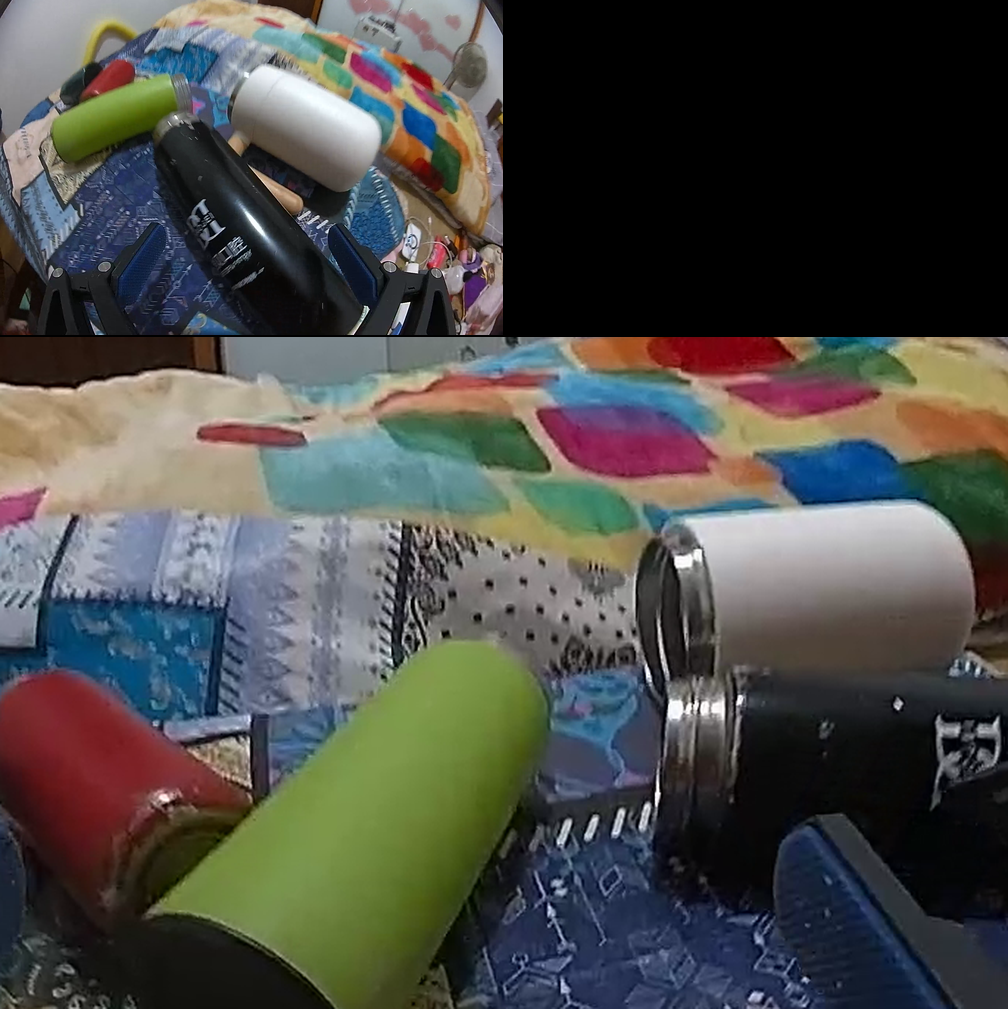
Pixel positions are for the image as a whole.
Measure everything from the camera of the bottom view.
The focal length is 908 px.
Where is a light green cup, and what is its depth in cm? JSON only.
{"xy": [357, 853], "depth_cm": 21.4}
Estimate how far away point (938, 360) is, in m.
1.003
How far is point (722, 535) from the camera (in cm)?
33.9
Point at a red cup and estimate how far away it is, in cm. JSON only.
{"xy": [91, 779], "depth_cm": 25.3}
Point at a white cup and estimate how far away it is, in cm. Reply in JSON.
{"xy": [827, 595], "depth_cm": 32.5}
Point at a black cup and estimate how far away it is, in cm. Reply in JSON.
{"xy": [827, 779], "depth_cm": 24.4}
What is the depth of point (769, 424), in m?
0.900
